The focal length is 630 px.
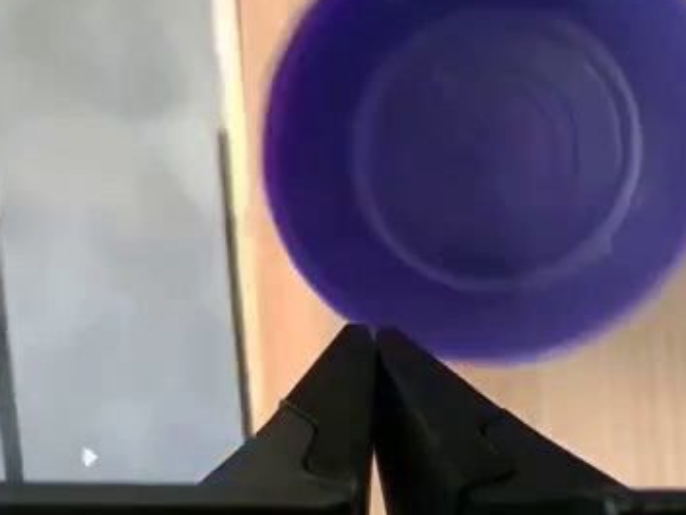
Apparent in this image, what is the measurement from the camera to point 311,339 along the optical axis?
22.4 centimetres

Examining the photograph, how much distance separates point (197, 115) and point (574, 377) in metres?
1.047

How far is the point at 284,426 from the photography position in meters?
0.068

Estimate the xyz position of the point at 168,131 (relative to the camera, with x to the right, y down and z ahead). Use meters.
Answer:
(-0.328, -0.237, 1.166)

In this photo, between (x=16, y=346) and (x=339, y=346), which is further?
(x=16, y=346)

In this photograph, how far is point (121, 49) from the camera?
1176 mm

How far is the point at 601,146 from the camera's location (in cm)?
16.7

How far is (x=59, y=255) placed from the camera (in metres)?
1.271

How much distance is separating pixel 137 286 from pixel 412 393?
3.983 ft

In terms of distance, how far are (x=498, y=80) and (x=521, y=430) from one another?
0.126 metres

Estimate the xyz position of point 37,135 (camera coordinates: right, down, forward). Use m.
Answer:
(-0.622, -0.250, 1.254)

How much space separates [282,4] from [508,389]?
0.155m

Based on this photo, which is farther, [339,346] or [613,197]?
[613,197]

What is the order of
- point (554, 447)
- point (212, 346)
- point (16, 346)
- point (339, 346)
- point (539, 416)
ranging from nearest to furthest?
point (554, 447), point (339, 346), point (539, 416), point (212, 346), point (16, 346)

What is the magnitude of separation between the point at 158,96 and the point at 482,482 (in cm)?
120.7

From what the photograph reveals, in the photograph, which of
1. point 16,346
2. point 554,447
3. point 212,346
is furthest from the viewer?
point 16,346

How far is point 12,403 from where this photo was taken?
4.437 ft

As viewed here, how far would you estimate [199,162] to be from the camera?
115.6 cm

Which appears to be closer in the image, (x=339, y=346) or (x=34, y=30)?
(x=339, y=346)

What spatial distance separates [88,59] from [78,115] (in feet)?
0.363

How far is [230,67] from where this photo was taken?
23.5cm

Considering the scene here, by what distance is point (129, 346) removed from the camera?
1240 millimetres

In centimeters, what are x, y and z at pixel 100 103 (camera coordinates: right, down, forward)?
(-47.3, -29.9, 120.2)
